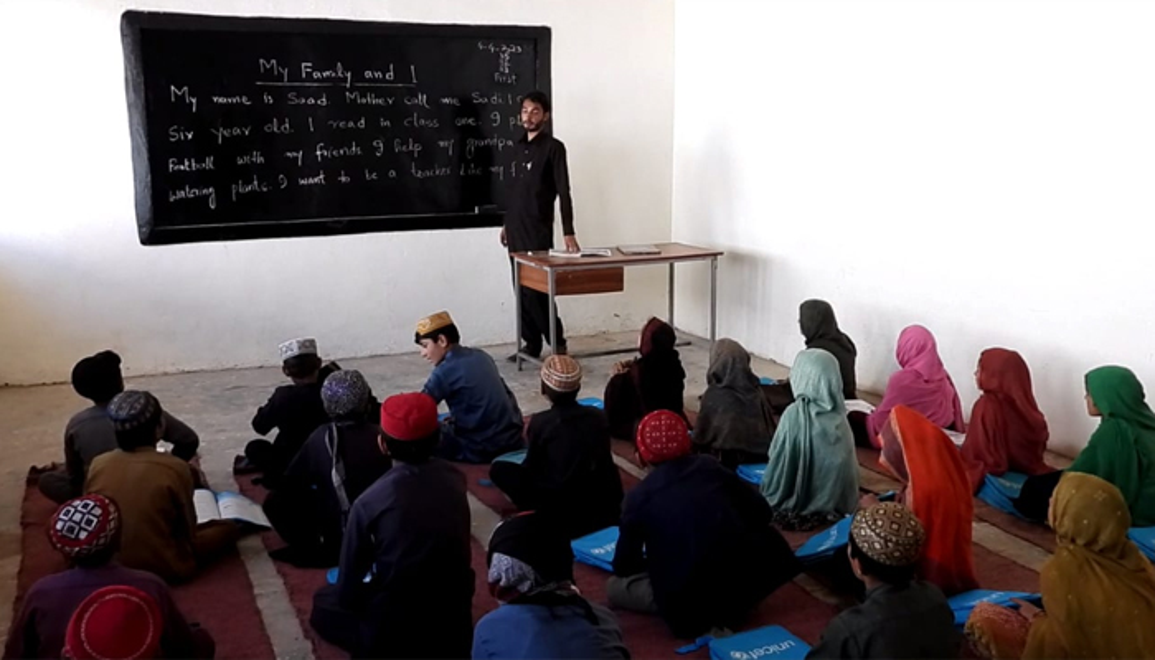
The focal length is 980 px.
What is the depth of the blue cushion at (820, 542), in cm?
318.8
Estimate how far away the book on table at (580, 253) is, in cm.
598.6
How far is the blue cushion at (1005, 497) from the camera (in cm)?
380.9
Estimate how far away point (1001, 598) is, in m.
2.827
